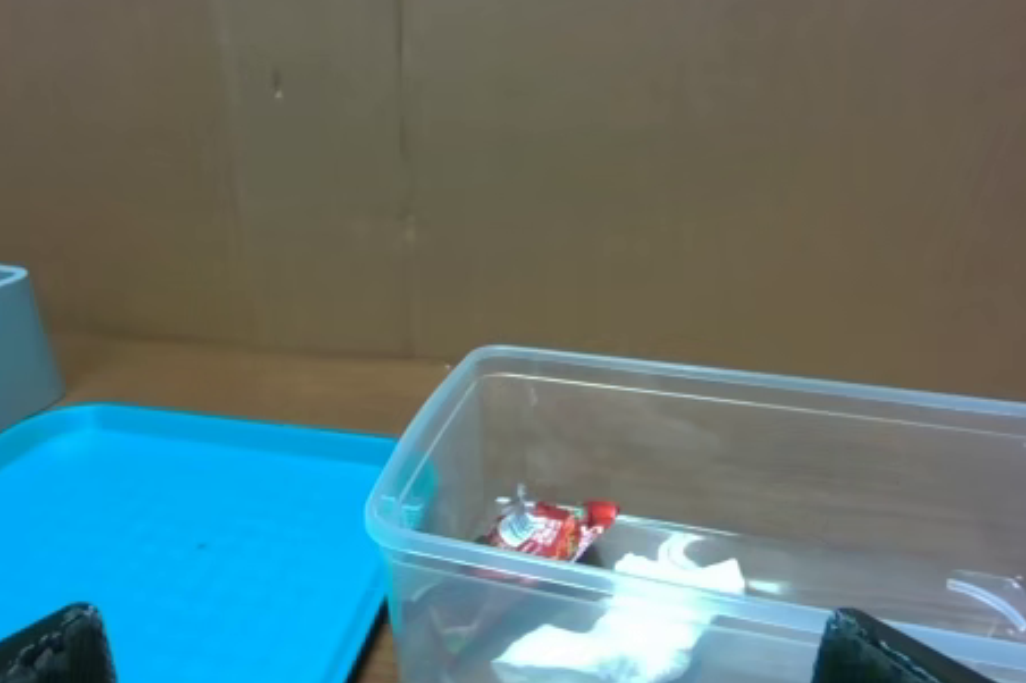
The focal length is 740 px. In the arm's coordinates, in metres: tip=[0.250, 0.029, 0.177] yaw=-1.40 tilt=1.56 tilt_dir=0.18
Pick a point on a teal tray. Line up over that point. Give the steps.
Teal tray: at (82, 541)
Where the gripper would land: below the image
Error right in the image ≈ -0.211 m
Error up in the image ≈ 0.259 m
Image right, in the arm's axes = (cos(yaw), sin(yaw)) = (cos(-1.40), sin(-1.40)) = (0.170, -0.985)
Image up, in the arm's axes = (-sin(yaw), cos(yaw)) = (0.985, 0.170)
Move = error right × image right + error up × image up = -0.211 × (0.170, -0.985) + 0.259 × (0.985, 0.170) = (0.219, 0.252) m
Goal = tip + move = (0.250, 0.029) + (0.219, 0.252) = (0.469, 0.281) m
Distance to move = √(0.219² + 0.252²) = 0.334 m
Lined up before moving (within 0.02 m)? 0.334 ≥ 0.02, so no
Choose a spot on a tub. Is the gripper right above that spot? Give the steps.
Tub: at (1011, 457)
Where the gripper would land: below the image
Error right in the image ≈ 0.268 m
Error up in the image ≈ 0.237 m
Image right, in the arm's axes = (cos(yaw), sin(yaw)) = (cos(-1.40), sin(-1.40)) = (0.170, -0.985)
Image up, in the arm's axes = (-sin(yaw), cos(yaw)) = (0.985, 0.170)
Move = error right × image right + error up × image up = 0.268 × (0.170, -0.985) + 0.237 × (0.985, 0.170) = (0.279, -0.224) m
Goal = tip + move = (0.250, 0.029) + (0.279, -0.224) = (0.529, -0.195) m
Distance to move = √(0.279² + (-0.224)²) = 0.358 m
Lined up (within 0.02 m)? 0.358 ≥ 0.02, so no
